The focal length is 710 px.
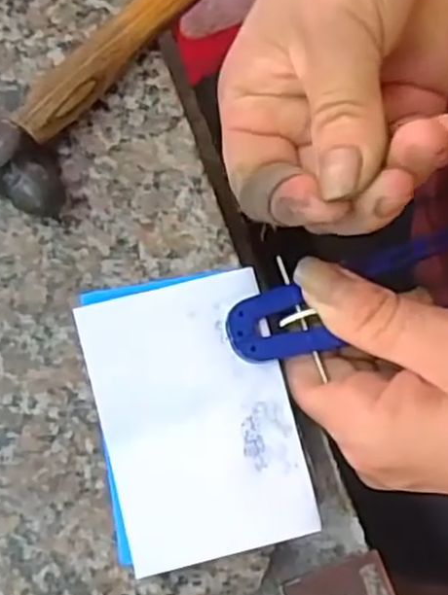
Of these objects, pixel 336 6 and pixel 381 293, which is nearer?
pixel 336 6

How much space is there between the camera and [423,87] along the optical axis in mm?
255

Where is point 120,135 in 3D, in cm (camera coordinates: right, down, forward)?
(-3.9, -6.1, 26.9)

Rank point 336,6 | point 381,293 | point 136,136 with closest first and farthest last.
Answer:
point 336,6, point 381,293, point 136,136

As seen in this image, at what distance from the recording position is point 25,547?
226 mm

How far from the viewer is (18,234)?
10.03 inches

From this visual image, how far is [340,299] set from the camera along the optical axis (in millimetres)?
241

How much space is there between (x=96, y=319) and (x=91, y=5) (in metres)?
0.13

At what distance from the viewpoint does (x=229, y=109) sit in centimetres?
24.3

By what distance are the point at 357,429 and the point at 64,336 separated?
0.10 metres

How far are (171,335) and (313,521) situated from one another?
7.8 cm

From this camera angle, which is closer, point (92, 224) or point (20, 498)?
point (20, 498)

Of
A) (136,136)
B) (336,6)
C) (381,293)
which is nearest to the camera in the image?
(336,6)

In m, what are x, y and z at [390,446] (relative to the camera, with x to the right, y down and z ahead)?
(0.052, 0.047, 0.223)

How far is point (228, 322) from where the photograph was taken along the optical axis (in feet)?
0.81

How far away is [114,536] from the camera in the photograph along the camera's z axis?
0.753 ft

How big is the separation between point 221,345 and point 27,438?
74mm

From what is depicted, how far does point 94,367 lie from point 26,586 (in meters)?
0.07

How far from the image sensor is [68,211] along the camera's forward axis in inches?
10.17

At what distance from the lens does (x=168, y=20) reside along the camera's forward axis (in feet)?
0.90

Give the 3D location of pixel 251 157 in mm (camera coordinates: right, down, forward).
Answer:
(9, -47, 243)

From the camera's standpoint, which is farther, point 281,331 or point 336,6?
point 281,331
